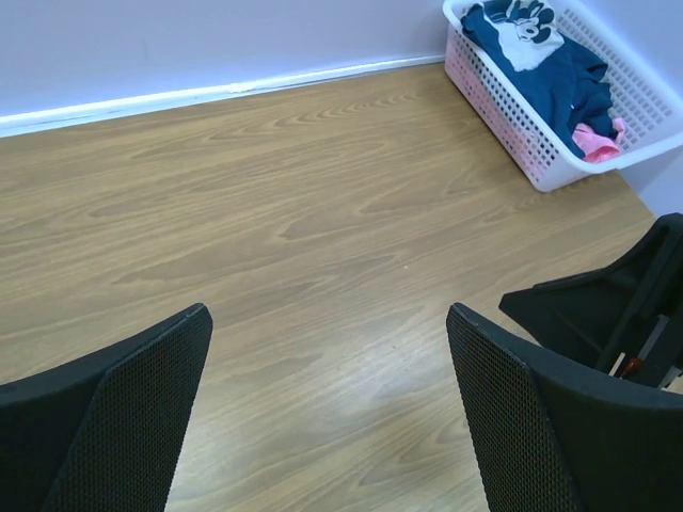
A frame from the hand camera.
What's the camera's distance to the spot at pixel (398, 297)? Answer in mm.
496 millimetres

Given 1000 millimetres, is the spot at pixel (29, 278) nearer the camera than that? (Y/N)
Y

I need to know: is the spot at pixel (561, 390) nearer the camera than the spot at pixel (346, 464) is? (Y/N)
Y

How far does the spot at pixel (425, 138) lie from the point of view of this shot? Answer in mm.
624 millimetres

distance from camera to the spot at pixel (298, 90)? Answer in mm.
623 millimetres

